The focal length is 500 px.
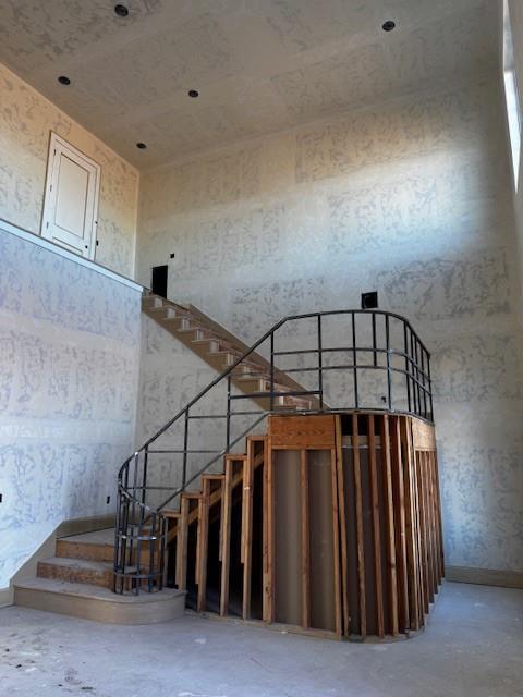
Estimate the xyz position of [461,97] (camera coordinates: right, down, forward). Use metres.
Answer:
(3.21, -4.04, 8.07)

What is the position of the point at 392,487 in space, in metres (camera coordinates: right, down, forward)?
(1.24, 1.31, 4.73)

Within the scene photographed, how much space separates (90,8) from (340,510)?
7449 mm

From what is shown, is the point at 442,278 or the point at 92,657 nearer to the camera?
the point at 92,657

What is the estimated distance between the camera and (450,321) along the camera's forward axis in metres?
7.40

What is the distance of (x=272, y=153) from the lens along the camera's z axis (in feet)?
31.2

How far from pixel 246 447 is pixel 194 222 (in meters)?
6.04

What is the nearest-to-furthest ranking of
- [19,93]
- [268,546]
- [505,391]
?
[268,546]
[505,391]
[19,93]

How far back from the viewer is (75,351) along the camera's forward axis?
6902 millimetres

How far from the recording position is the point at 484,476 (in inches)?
271

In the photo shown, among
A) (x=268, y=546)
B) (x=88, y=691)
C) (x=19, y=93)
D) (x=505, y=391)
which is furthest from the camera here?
(x=19, y=93)

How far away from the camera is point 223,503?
17.0 feet

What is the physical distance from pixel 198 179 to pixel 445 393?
6.36 m

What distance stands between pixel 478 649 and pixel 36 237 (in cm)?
652

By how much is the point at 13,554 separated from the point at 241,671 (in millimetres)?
3283

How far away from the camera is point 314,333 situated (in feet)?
27.2

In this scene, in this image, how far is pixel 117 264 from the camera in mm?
10133

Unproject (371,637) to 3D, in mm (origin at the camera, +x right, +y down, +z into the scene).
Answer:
(957, 2528, 4387)

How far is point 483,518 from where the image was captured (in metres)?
6.79

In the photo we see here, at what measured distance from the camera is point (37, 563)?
232 inches

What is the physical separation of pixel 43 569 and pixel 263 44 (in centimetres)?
787

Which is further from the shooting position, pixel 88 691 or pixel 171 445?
pixel 171 445

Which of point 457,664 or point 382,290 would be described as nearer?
point 457,664
